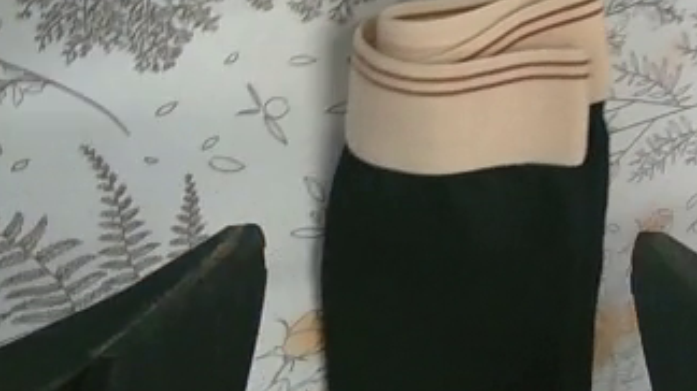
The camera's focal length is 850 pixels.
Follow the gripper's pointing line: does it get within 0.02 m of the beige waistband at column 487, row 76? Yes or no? no
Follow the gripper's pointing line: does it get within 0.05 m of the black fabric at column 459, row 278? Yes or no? no
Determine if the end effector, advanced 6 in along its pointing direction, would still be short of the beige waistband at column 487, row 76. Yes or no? no
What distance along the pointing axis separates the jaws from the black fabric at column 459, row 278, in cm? approximately 6.3 cm
